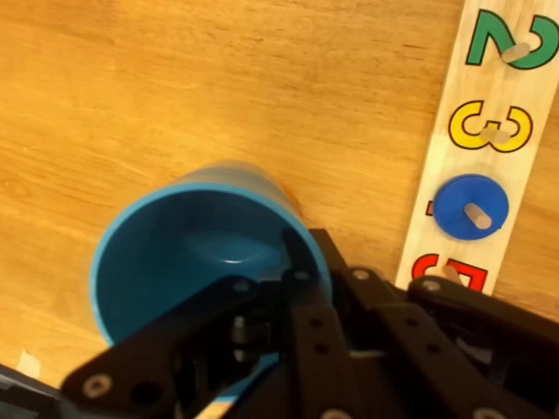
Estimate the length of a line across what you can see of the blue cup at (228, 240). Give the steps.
Real span ~ 7.0 cm
Edges: (91, 269), (304, 225)
Span in pixels = sqrt((304 - 91)**2 + (269 - 225)**2) = 217 px
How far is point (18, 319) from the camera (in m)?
0.38
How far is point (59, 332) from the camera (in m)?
0.37
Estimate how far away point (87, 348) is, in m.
0.36
